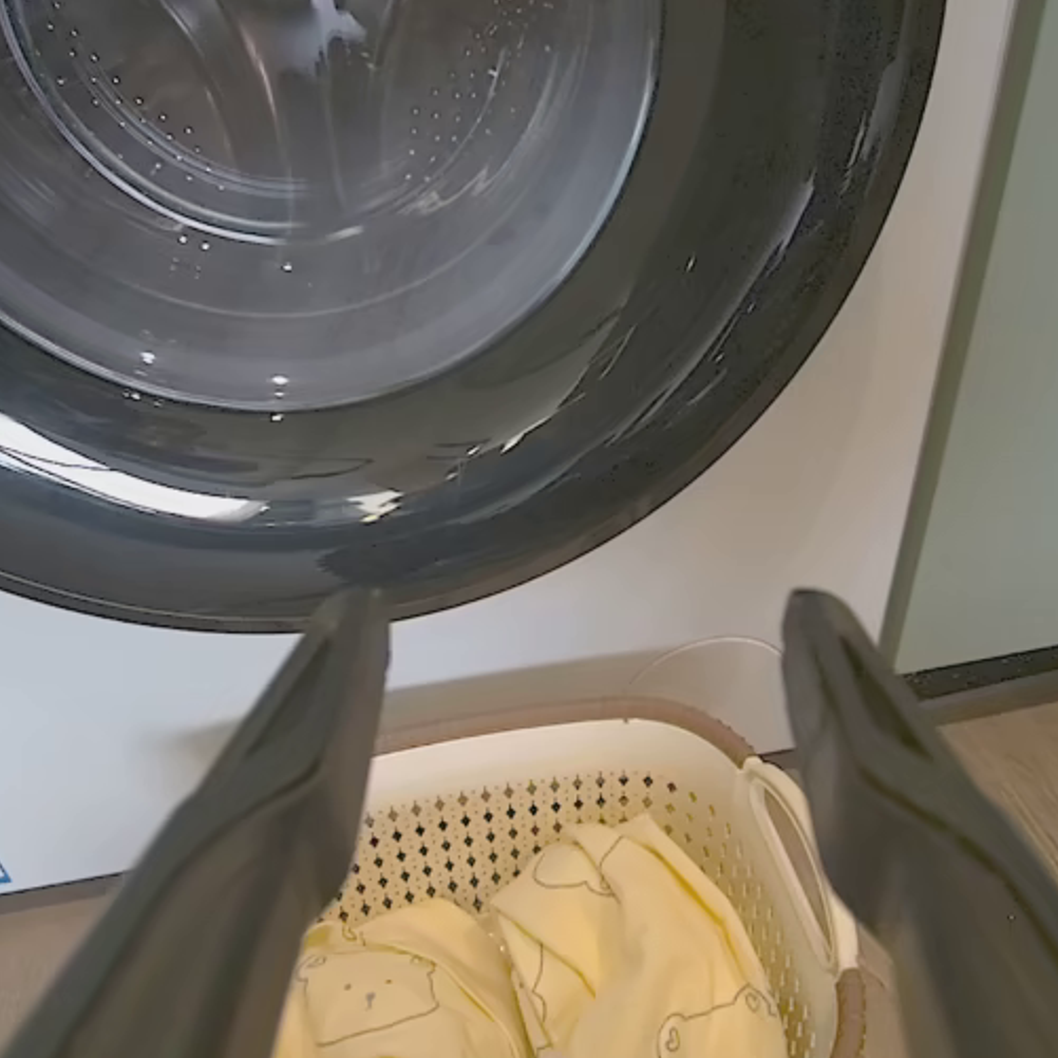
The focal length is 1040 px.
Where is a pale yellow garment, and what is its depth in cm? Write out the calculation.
Location: (647, 997)
Endpoints: (528, 1032), (751, 946)
Size in pixels = √((751 − 528)² + (1032 − 946)²) = 239 px
Actual size ≈ 11.5 cm
Distance from the camera = focal length × actual size ÷ size in pixels = 1040 × 11.5 ÷ 239 = 50.0 cm
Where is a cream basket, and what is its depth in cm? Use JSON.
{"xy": [486, 786], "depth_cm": 54.5}
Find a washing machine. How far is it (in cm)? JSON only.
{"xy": [178, 178], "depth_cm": 40.1}
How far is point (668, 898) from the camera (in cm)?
49.0
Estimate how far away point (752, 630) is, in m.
0.593
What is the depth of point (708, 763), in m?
0.522
